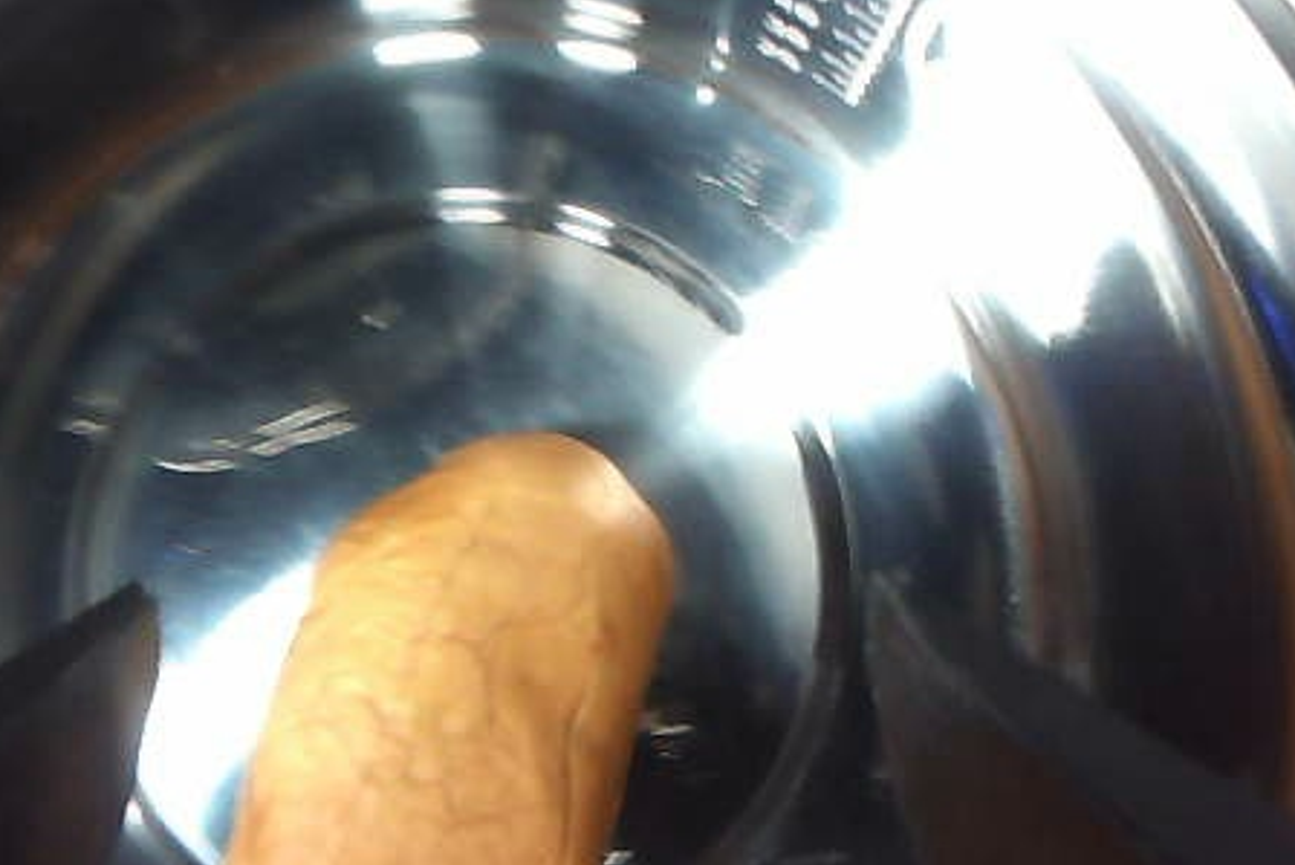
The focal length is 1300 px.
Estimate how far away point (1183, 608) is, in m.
0.16
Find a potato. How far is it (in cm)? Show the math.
Position in the image: (435, 791)
Edges: (278, 691), (623, 780)
Size in pixels = sqrt((623 - 278)**2 + (780 - 691)**2) = 356 px
True size ~ 4.5 cm
Distance = focal length * true size / size in pixels = 1300 * 4.5 / 356 = 16.4 cm
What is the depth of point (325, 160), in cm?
23.3
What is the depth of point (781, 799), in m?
0.22
